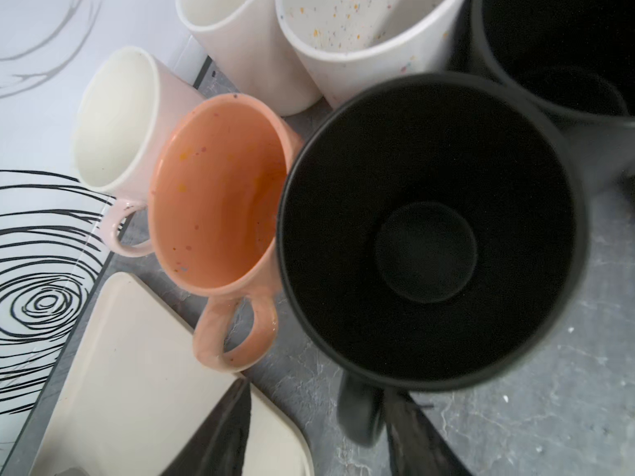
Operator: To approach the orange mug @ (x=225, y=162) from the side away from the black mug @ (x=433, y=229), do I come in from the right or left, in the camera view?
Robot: left
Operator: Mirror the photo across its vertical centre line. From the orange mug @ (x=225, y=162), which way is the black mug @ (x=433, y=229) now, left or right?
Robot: left
